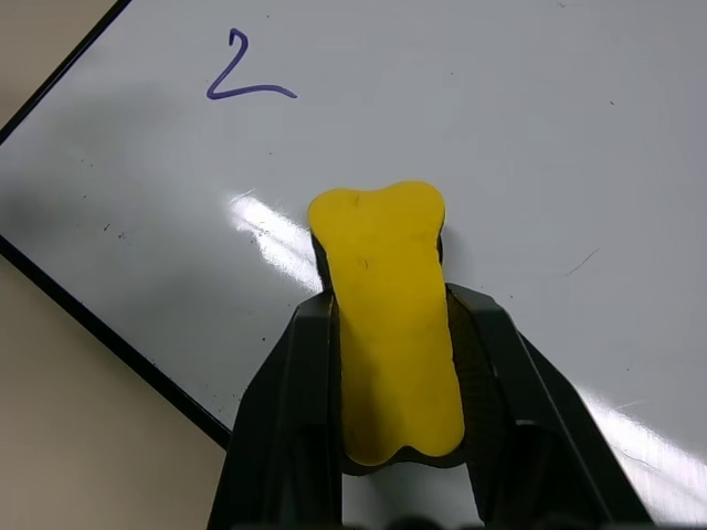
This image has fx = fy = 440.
Figure out the depth difference between the spot at (154, 179) and the closer spot at (555, 433)
Give it in cm. Just the number.
8.5
Find the depth of the spot at (559, 353). Give it in cm. Just the number.
11.1
For this image, determine the depth of the spot at (77, 156). Give it in cm. Just the number.
15.4
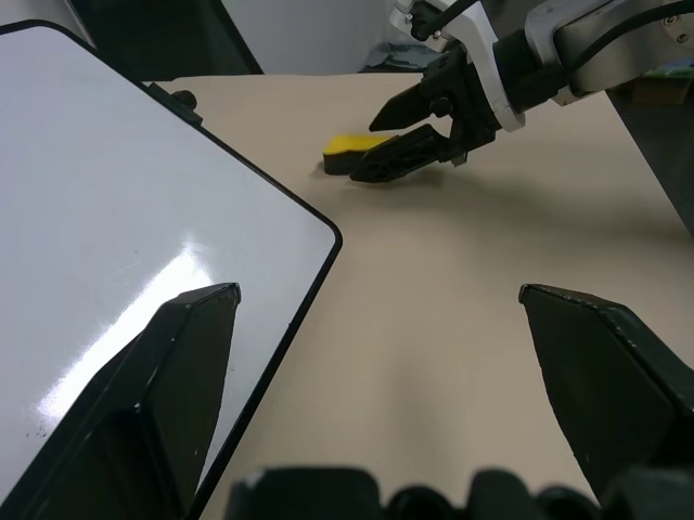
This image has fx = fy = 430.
Figure out the depth difference between the spot at (682, 40) and the closer spot at (657, 466)
Give it in cm. Just the number.
15.4
Find the depth of the spot at (248, 402). Give it in cm. Just the number.
17.0
For this image, determine the depth of the spot at (104, 385). Give it in cm. Just the number.
6.0
